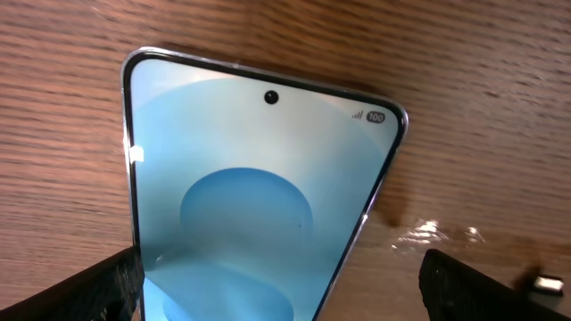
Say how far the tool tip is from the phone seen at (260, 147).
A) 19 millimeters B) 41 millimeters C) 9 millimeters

B) 41 millimeters

